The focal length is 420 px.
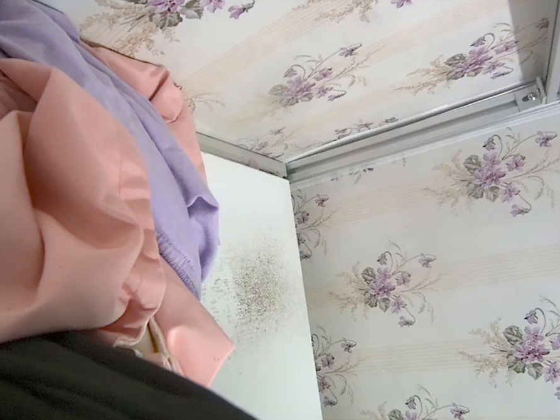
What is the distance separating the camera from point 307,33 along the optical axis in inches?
16.34

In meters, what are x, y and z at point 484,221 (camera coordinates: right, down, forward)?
(0.298, 0.017, 0.629)

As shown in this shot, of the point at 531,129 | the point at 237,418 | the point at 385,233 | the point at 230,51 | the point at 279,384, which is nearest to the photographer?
the point at 237,418

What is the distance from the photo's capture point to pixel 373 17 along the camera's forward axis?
0.41m

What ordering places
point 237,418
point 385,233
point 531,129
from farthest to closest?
point 385,233
point 531,129
point 237,418

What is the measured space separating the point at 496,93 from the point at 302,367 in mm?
455

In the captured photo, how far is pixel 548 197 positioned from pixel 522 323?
167 mm

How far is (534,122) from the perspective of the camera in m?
0.60

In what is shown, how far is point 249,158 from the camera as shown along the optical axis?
634 mm

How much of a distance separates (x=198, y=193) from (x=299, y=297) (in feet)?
1.21

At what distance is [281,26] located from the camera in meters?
0.40

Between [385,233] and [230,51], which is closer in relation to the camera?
[230,51]

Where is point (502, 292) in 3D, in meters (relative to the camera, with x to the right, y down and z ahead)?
(0.318, 0.110, 0.614)

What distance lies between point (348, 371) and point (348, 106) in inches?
16.07

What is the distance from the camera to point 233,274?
1.659ft

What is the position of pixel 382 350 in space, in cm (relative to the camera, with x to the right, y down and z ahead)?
(16.5, 21.3, 68.8)

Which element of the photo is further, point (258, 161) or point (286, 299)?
point (258, 161)

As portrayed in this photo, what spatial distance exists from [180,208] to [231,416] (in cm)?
21.7

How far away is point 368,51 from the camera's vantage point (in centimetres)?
46.4

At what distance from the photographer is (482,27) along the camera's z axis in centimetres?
45.6

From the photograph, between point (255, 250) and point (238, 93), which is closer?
point (238, 93)

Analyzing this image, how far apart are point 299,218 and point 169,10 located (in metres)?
0.47

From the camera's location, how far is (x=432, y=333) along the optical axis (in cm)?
65.5
